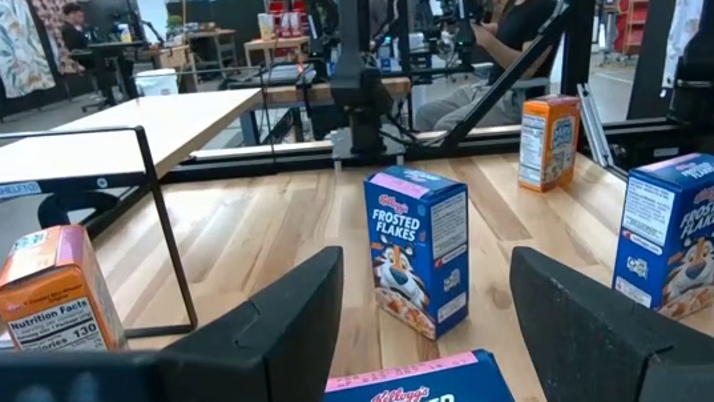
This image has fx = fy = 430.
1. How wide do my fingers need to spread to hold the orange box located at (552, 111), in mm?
Roughly 79 mm.
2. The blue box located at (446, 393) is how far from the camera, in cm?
Roughly 13.7 cm.
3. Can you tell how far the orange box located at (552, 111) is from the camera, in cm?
Roughly 55.3 cm.
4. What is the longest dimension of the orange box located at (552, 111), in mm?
Roughly 128 mm.
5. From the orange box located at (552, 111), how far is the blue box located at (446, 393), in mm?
Roughly 487 mm.
